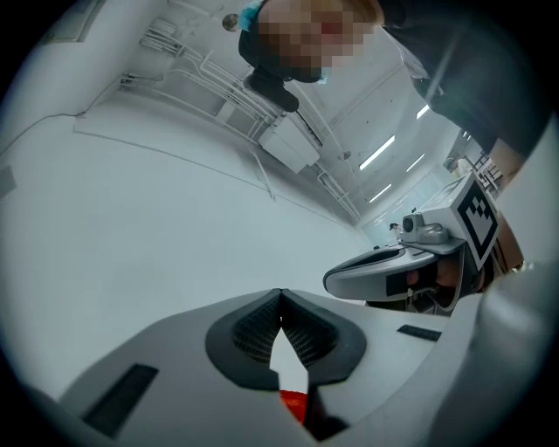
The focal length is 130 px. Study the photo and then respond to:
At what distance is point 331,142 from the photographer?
8.769 feet

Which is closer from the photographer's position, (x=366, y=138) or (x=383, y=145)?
(x=383, y=145)

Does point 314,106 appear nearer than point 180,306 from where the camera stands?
No

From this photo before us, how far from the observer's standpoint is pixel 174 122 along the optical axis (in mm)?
868

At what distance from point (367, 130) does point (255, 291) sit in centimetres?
405.7

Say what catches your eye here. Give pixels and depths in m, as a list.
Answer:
- white wall (175, 219): 0.484 m

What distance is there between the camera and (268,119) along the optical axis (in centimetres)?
154.8

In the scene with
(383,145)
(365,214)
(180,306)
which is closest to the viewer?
(180,306)

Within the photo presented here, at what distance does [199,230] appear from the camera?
21.30 inches

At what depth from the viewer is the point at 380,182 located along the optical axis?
4.818m

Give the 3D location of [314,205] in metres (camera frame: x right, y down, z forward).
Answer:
(0.637, -0.355, 2.385)

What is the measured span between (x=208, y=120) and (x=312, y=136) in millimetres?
1495

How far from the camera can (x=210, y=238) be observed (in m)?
0.558

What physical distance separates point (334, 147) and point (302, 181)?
116.0cm

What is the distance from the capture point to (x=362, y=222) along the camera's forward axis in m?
6.179

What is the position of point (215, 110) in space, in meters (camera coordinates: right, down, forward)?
(-0.811, -1.448, 1.260)

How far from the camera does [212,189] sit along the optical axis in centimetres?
76.0

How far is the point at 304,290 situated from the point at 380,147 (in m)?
3.544
